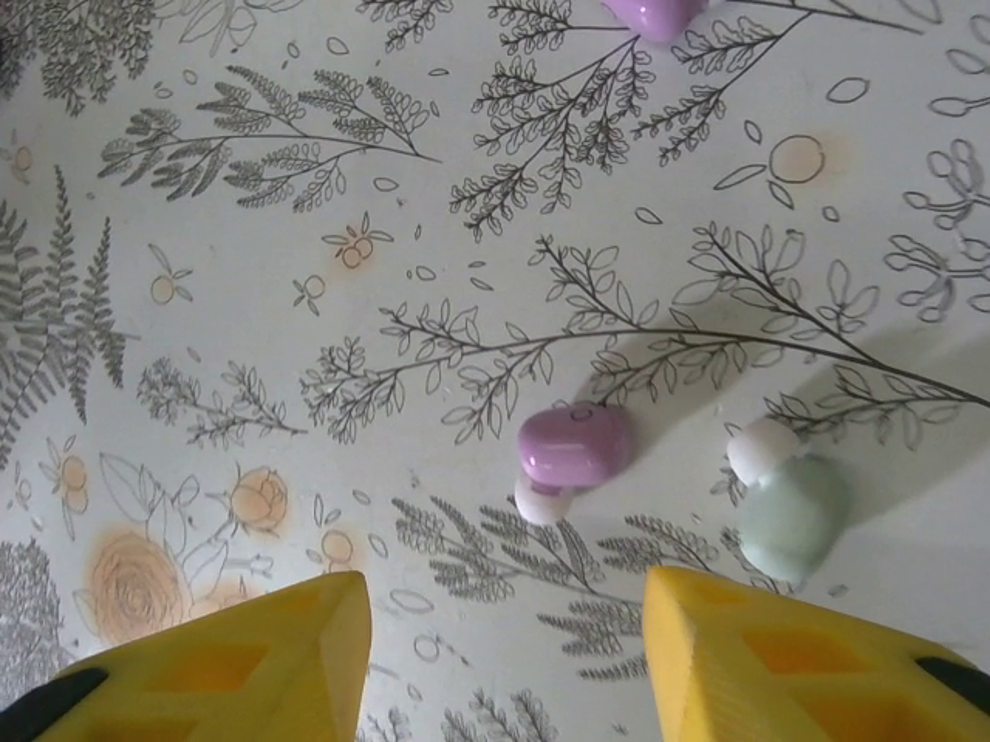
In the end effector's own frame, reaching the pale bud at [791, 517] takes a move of 53 millimetres to the right, 1 millimetre up and 19 millimetres forward.
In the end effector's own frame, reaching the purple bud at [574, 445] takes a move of 13 millimetres to the right, 12 millimetres up and 26 millimetres forward.
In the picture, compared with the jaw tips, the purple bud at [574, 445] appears higher.
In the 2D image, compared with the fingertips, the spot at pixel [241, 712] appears lower.
